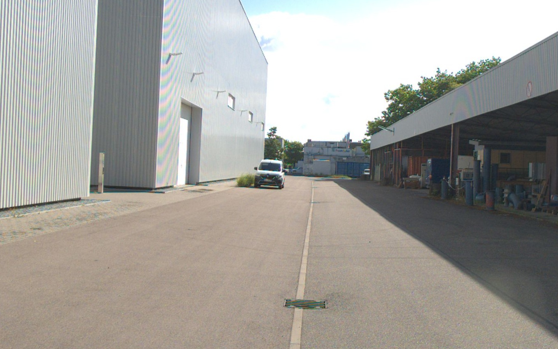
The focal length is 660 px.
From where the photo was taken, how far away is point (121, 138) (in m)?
29.2

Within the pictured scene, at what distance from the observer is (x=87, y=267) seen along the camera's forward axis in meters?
8.88

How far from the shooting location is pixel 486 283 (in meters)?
8.53

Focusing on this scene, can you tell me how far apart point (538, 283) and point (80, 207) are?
1240cm

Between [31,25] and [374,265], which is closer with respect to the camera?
[374,265]

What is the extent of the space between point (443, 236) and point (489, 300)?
730cm

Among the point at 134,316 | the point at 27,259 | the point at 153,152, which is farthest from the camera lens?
the point at 153,152

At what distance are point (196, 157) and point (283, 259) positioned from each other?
29.6 metres

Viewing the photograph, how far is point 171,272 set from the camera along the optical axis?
897 cm

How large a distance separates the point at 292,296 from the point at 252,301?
2.04 ft

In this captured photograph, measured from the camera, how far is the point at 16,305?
254 inches

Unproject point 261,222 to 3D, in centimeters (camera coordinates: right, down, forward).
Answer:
(-45, 120, 1733)

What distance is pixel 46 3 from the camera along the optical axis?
55.2 feet

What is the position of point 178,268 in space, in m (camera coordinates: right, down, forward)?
(-1.42, 1.26, 9.47)

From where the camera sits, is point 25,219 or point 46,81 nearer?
point 25,219

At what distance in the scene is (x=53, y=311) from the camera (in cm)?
634

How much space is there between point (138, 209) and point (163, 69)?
12.4 meters

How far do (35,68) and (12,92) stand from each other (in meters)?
1.39

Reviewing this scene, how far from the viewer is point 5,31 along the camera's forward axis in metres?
14.7

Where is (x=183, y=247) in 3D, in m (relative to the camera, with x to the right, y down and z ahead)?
(-1.64, 1.19, 11.49)

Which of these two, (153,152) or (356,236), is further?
(153,152)

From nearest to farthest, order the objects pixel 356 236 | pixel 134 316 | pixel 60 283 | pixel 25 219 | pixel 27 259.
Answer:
1. pixel 134 316
2. pixel 60 283
3. pixel 27 259
4. pixel 25 219
5. pixel 356 236

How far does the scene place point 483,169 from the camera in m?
31.8
